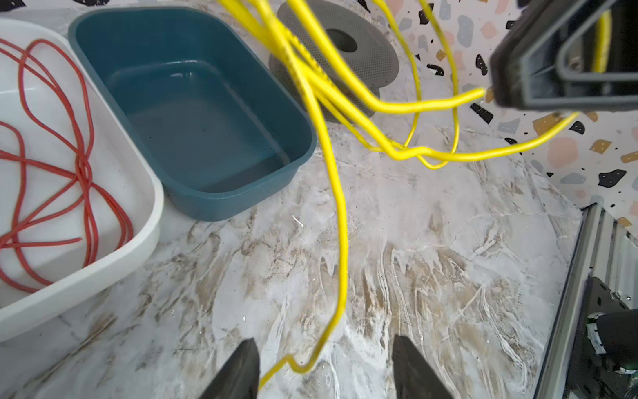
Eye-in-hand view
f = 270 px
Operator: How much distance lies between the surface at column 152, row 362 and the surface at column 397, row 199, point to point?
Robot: approx. 31cm
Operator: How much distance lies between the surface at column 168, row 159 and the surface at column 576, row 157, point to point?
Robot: approx. 74cm
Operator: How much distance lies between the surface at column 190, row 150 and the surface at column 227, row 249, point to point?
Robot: approx. 12cm
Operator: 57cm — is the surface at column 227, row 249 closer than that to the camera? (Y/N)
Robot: Y
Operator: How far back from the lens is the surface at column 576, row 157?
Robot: approx. 56cm
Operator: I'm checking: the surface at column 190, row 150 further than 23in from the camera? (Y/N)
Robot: N
